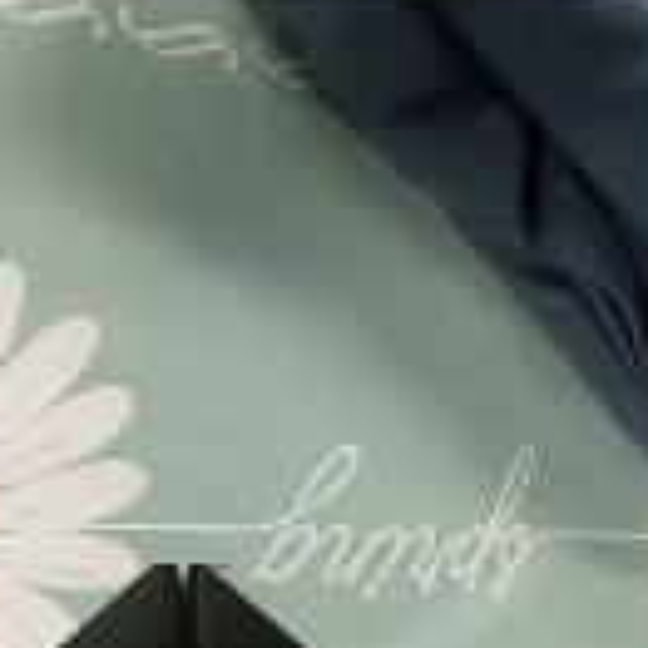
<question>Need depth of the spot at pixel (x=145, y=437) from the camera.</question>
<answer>around 0.276 metres</answer>
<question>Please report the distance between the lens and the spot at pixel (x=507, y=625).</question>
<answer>around 0.347 metres</answer>
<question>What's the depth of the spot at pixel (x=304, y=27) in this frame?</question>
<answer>around 0.296 metres</answer>
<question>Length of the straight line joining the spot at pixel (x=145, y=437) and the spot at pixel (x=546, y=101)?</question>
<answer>around 0.137 metres</answer>
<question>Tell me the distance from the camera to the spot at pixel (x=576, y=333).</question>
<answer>around 0.355 metres</answer>
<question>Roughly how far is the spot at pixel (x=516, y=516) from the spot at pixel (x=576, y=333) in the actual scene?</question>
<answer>around 0.056 metres</answer>
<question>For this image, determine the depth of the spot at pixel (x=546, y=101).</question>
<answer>around 0.322 metres</answer>
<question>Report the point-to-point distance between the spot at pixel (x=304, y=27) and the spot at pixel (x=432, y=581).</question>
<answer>around 0.151 metres</answer>
